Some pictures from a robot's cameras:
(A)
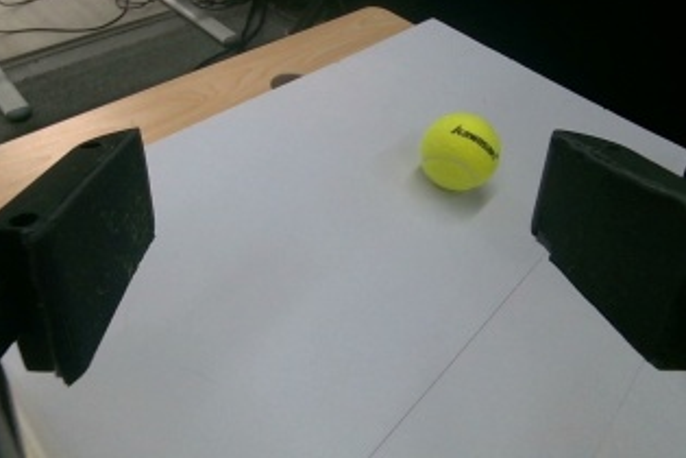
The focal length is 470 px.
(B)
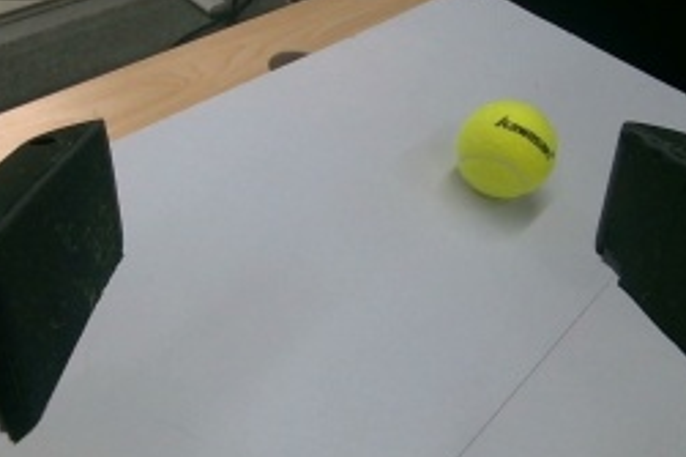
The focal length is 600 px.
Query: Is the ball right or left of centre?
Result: Right
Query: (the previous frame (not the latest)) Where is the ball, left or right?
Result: Right
